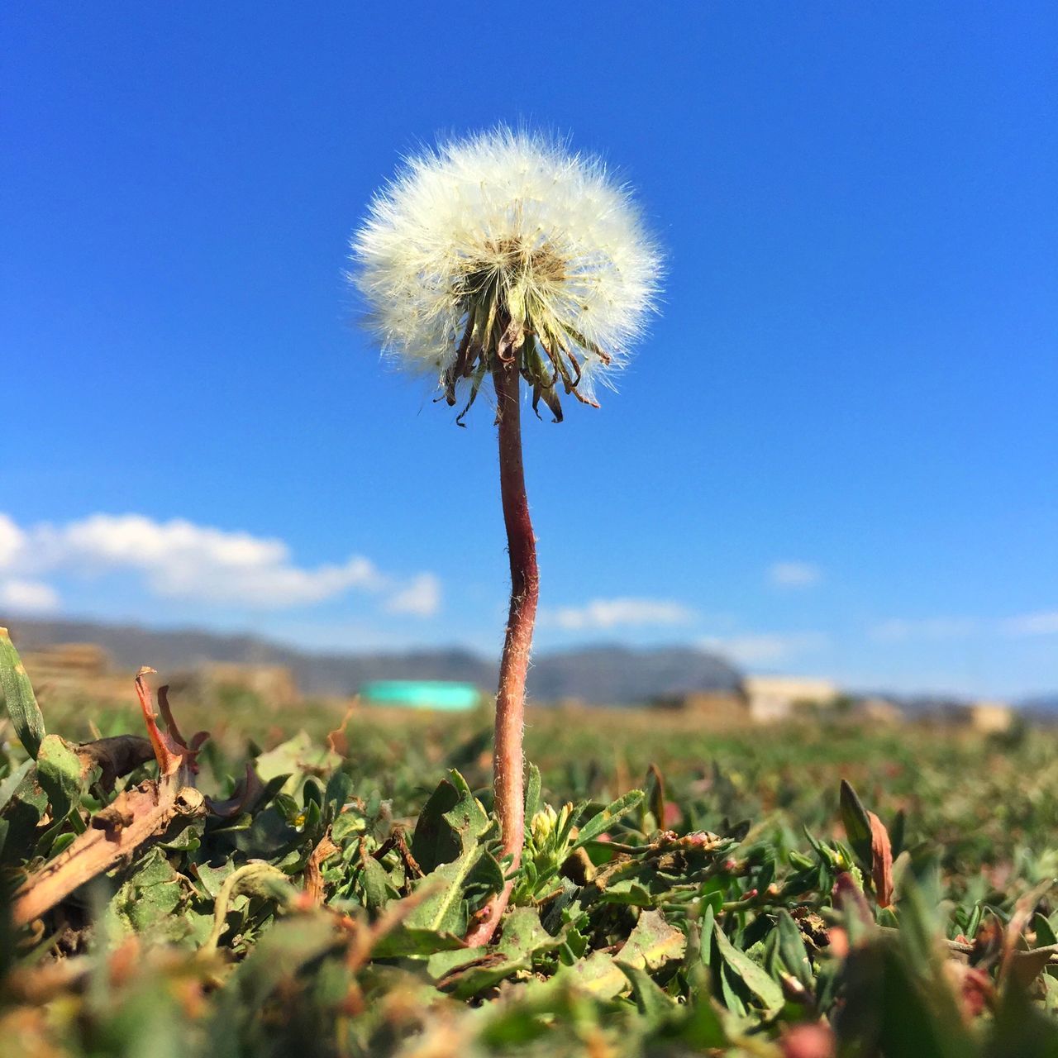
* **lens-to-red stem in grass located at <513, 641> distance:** 16.9 cm.
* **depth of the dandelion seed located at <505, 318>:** 17.1 cm.
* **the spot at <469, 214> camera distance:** 17.8 cm.
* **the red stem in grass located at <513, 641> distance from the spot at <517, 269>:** 4.9 cm.
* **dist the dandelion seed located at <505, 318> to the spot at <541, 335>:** 0.5 cm.
